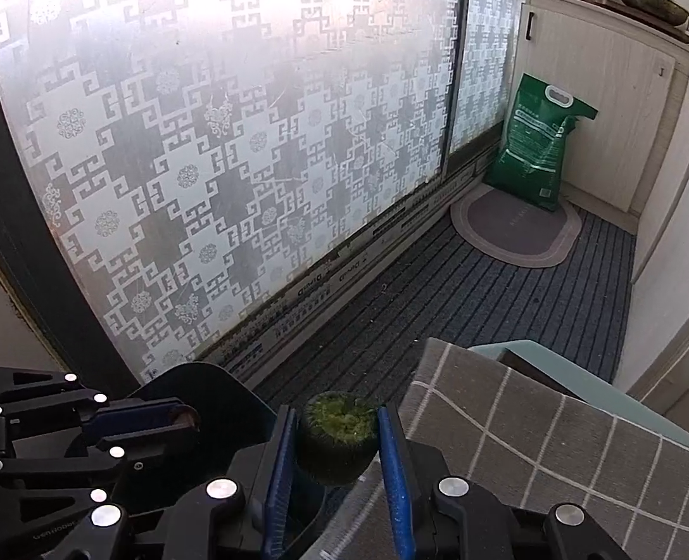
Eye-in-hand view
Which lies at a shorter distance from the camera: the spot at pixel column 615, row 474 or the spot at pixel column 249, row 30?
The spot at pixel column 615, row 474

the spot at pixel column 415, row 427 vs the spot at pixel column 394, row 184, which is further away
The spot at pixel column 394, row 184

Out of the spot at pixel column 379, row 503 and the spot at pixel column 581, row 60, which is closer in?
The spot at pixel column 379, row 503

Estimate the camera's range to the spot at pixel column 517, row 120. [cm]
About 112.3 cm

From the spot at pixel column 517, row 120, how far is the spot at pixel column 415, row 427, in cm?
About 126.8 cm

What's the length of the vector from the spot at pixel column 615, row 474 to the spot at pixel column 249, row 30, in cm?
About 51.4 cm

